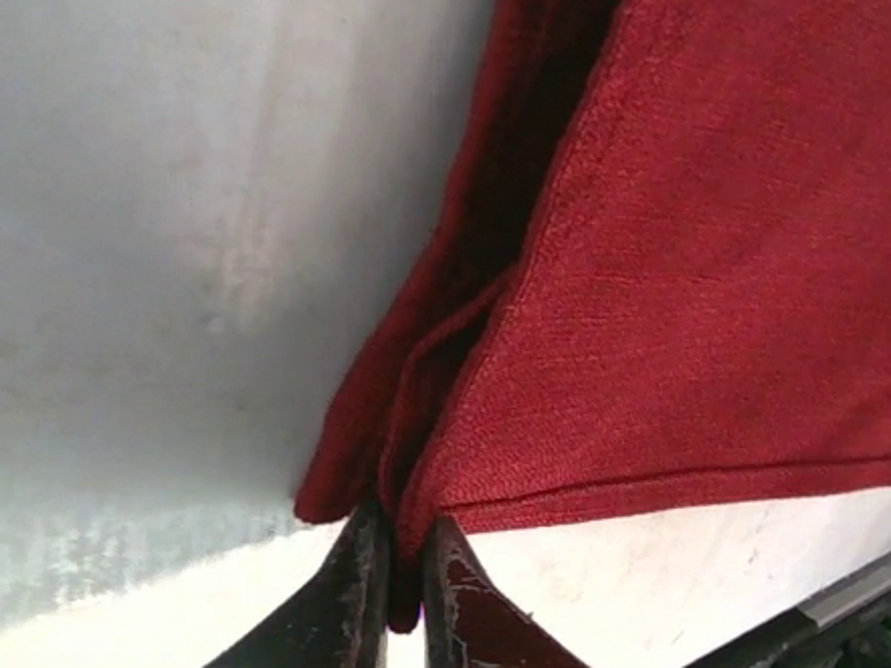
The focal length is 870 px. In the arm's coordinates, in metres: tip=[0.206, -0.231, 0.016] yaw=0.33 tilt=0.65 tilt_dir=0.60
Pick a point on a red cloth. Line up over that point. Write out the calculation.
Red cloth: at (805, 134)
Spot straight below the gripper: (392, 513)
Error right in the image ≈ 0.092 m
Error up in the image ≈ 0.048 m
Image right, in the arm's axes = (cos(yaw), sin(yaw)) = (cos(0.33), sin(0.33)) = (0.946, 0.324)
Image up, in the arm's axes = (-sin(yaw), cos(yaw)) = (-0.324, 0.946)
Move = error right · image right + error up · image up = 0.092 · (0.946, 0.324) + 0.048 · (-0.324, 0.946) = (0.071, 0.075) m
Target = tip + move = (0.206, -0.231) + (0.071, 0.075) = (0.277, -0.156) m
Distance to move = √(0.071² + 0.075²) = 0.103 m
Lined up before moving (within 0.02 m)? 0.103 ≥ 0.02, so no
